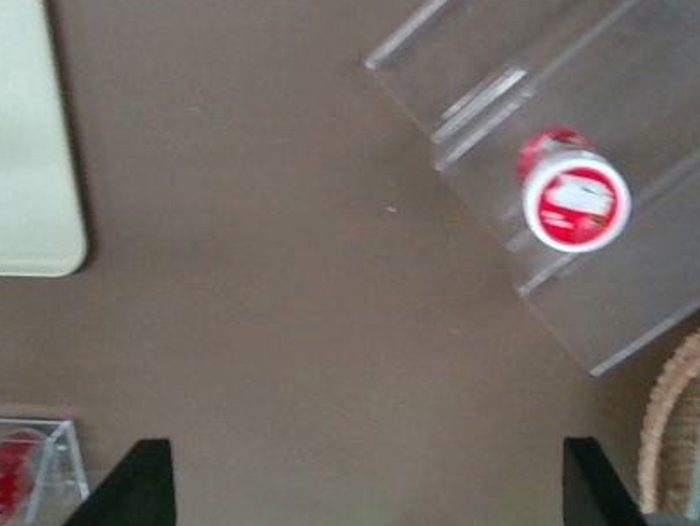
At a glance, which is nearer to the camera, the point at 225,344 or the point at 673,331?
the point at 673,331

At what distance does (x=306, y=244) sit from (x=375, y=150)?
102 mm

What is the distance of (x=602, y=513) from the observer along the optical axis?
106 mm

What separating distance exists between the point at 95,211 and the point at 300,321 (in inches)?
7.83

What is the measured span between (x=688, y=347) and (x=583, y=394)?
0.349 feet

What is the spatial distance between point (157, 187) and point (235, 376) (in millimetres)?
189

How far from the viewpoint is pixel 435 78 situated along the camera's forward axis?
0.497m

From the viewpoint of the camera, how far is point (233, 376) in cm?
63.6

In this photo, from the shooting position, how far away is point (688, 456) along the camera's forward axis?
0.540 m

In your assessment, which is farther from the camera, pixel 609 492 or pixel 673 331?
pixel 673 331

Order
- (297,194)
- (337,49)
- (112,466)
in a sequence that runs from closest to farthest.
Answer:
1. (337,49)
2. (297,194)
3. (112,466)

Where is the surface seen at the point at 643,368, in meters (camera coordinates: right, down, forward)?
(0.259, 0.093, 0.571)

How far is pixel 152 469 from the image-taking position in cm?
13.3

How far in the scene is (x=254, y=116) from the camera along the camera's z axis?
531mm

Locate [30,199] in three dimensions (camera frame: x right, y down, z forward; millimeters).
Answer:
(-271, -56, 589)

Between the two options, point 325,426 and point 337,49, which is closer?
point 337,49

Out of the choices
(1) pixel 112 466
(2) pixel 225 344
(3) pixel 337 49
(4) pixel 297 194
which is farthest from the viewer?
(1) pixel 112 466

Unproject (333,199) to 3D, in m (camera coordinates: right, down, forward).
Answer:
(-0.013, -0.053, 0.550)

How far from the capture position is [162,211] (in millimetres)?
577

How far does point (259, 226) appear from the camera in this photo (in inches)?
22.42

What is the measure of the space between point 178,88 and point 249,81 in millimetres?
58

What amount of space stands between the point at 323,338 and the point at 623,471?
0.309 metres

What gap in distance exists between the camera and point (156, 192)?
1.872 feet
